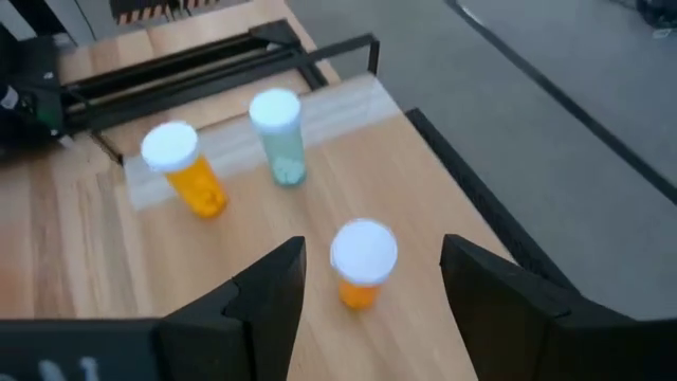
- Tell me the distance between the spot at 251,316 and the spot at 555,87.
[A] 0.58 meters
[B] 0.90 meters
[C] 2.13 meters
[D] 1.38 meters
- C
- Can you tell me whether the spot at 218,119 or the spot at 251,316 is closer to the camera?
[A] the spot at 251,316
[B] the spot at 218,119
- A
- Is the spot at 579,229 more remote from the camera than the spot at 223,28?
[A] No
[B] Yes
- B
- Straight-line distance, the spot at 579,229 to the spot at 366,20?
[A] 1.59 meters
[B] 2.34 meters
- A
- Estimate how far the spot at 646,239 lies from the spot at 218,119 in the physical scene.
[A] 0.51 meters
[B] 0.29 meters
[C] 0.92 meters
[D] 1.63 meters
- D
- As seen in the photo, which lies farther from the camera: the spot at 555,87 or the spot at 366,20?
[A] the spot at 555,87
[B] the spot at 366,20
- B
